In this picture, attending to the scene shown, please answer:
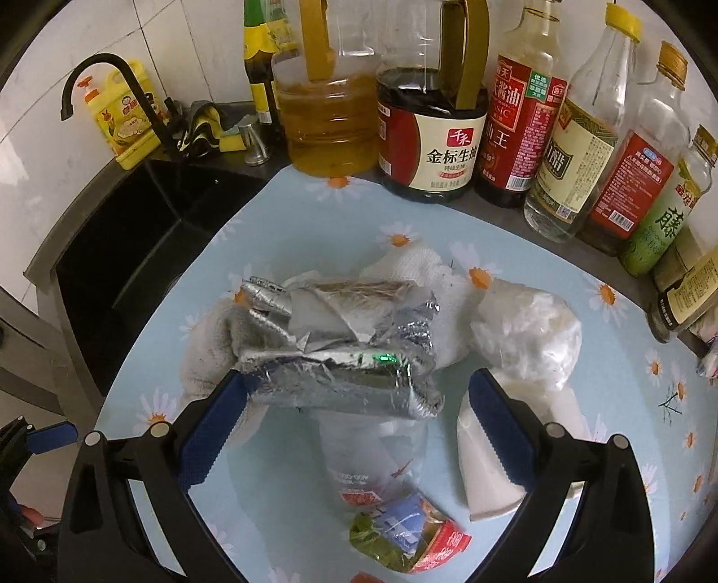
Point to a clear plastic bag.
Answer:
(373, 453)

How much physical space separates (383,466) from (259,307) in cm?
9.5

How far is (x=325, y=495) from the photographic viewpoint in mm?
139

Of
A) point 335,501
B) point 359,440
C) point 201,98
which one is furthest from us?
point 201,98

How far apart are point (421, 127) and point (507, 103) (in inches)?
3.17

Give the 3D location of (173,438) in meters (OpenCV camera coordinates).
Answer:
(-0.055, 0.043, 0.062)

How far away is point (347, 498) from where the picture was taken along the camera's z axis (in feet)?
0.405

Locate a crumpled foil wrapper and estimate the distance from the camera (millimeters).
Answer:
[341,350], 91 millimeters

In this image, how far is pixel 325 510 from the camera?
0.439 feet

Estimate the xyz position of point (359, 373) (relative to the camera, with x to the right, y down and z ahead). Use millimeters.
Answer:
(1, 26, 90)

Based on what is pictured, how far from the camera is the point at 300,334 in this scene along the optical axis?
96mm

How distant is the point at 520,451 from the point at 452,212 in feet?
0.739

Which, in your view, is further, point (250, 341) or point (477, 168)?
point (477, 168)

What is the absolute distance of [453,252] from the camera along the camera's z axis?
221 millimetres

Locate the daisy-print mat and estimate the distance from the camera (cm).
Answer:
(562,273), 20.3 cm

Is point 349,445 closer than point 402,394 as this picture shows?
No

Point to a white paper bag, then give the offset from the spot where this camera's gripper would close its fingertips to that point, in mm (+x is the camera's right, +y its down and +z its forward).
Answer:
(490, 470), offset (69, 54, -18)

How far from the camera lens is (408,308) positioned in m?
0.103

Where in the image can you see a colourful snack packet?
(404, 538)

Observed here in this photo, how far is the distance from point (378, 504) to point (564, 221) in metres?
0.265

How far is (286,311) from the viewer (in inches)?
4.02

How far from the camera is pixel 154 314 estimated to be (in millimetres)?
207
